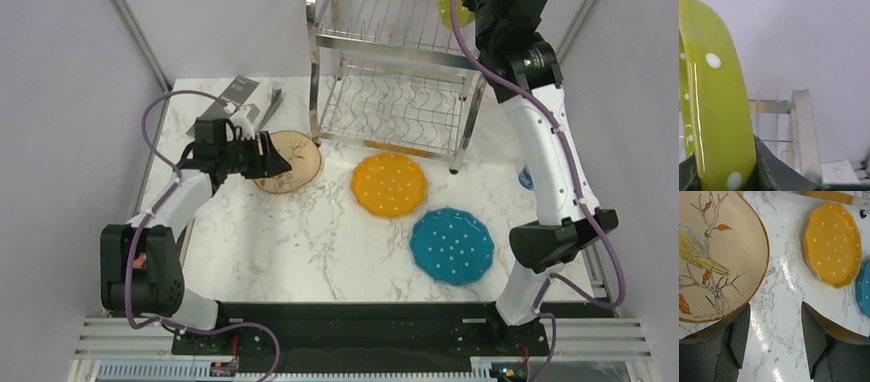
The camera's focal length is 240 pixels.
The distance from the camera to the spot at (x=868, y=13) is 0.438 m.
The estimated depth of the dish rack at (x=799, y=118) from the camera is 0.298 m.
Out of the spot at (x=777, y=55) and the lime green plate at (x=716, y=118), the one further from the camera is the spot at (x=777, y=55).
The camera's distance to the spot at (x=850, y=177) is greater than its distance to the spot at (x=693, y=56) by 0.618 m.
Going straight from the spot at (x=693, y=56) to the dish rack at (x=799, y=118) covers 0.213 m.
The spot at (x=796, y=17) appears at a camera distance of 0.409 m.
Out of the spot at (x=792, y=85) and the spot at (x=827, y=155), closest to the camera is the spot at (x=792, y=85).
